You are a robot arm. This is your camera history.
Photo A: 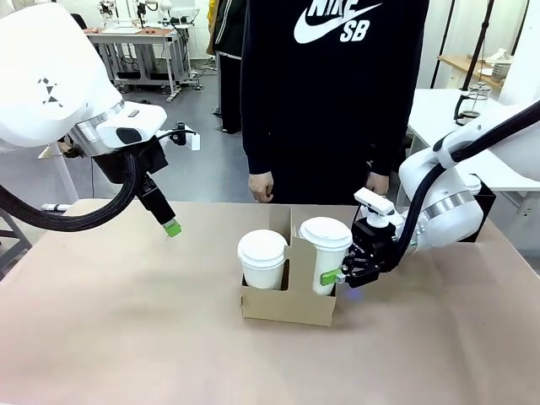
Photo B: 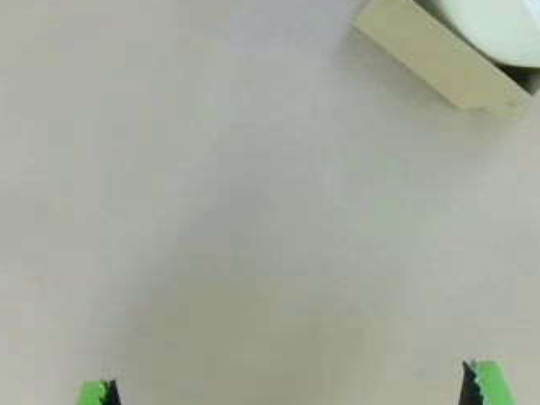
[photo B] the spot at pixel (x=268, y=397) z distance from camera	34.0 cm
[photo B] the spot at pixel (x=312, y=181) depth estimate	33.3 cm
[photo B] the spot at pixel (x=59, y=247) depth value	32.9 cm
